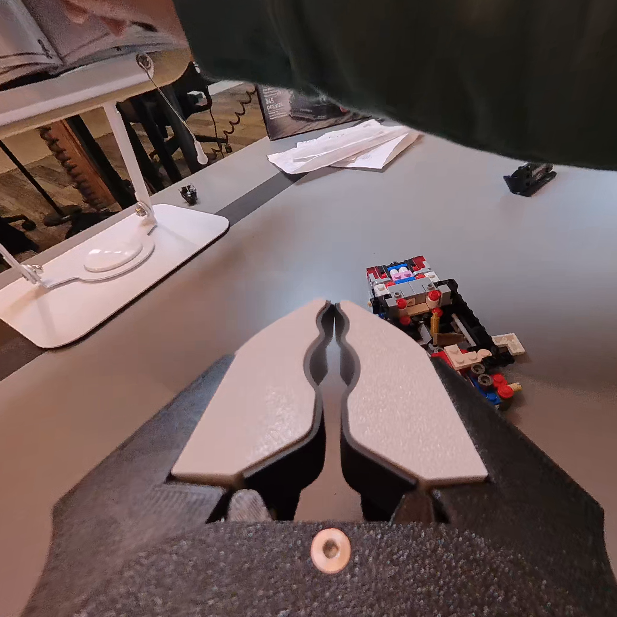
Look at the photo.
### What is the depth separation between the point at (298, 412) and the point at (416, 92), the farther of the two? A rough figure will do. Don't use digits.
nine centimetres

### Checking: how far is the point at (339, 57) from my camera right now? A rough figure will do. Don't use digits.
seventeen centimetres

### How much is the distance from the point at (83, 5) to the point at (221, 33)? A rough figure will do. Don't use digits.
ten centimetres

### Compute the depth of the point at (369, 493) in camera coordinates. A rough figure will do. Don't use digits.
seven centimetres

